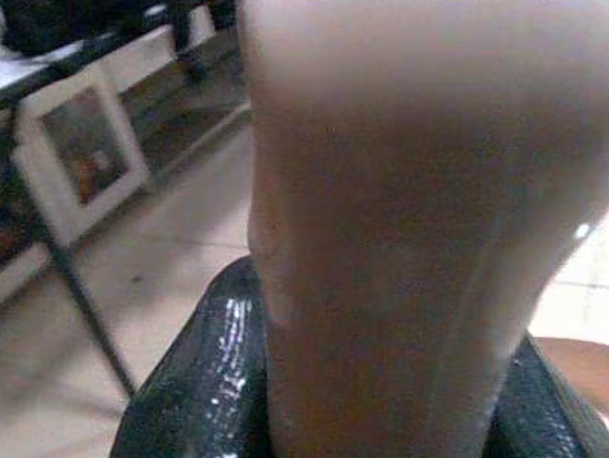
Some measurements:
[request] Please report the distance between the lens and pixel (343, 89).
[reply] 4.7cm
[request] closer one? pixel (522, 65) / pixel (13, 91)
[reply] pixel (522, 65)
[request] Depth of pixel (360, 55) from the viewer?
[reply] 4.6cm
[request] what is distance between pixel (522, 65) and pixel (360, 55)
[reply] 1.2cm
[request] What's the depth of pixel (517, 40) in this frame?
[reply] 4.6cm
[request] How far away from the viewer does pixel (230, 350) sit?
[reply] 6.2cm
